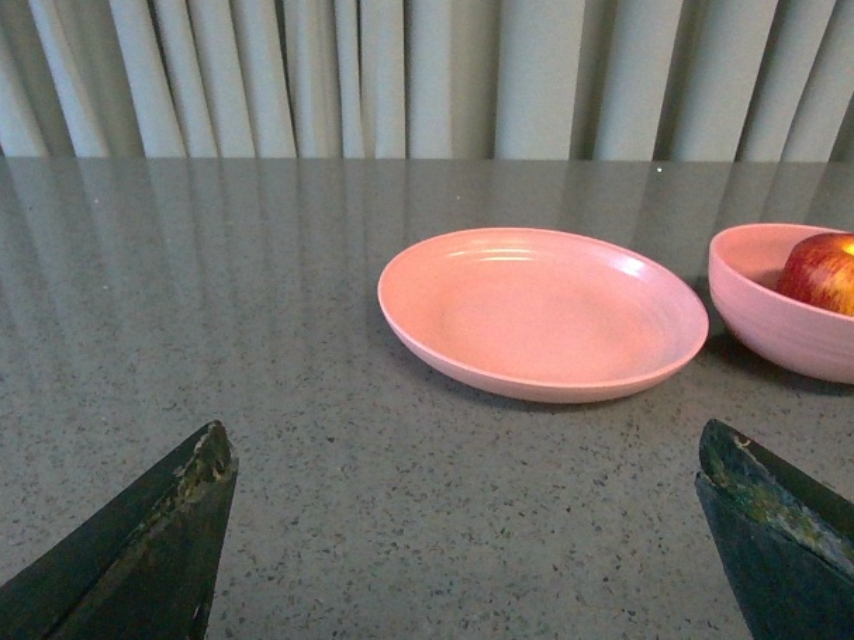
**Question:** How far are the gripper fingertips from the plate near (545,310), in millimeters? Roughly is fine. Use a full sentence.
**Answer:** The distance from the fingertips to the plate is 282 millimetres.

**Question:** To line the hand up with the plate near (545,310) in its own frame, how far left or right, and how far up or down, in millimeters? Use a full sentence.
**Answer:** Aligning the claw with the plate near (545,310) in the end effector's frame takes 85 millimetres to the right and 115 millimetres down.

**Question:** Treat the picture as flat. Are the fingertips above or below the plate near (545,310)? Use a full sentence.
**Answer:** The fingertips appear below the plate near (545,310) in the picture.

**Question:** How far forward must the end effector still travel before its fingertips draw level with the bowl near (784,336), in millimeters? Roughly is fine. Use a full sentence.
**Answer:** Along where the gripper points, the separation between its tips and the bowl is 162 millimetres.

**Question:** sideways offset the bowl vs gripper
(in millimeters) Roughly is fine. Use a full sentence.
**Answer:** The arm's lateral step to align the jaws with the bowl is 186 millimetres to the right.

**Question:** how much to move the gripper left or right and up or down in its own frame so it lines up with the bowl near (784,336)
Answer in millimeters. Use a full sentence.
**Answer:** The alignment correction needed for the bowl near (784,336) in the gripper's own frame is 186 millimetres to the right and 85 millimetres down.

